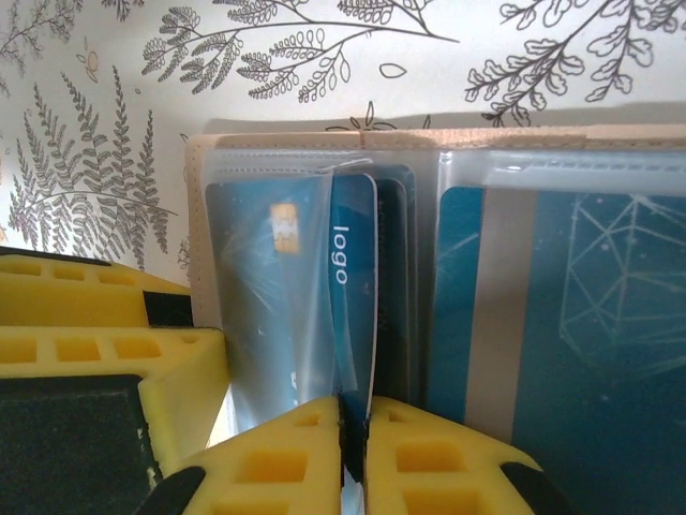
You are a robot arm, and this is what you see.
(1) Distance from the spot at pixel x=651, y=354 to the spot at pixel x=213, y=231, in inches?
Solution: 4.1
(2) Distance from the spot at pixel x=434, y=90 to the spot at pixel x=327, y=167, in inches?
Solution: 1.2
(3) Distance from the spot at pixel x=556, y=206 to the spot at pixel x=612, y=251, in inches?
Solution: 0.4
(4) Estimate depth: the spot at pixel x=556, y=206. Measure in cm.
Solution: 6.8
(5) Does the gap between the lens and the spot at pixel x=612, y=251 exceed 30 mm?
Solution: Yes
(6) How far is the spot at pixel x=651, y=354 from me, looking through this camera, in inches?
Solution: 2.5
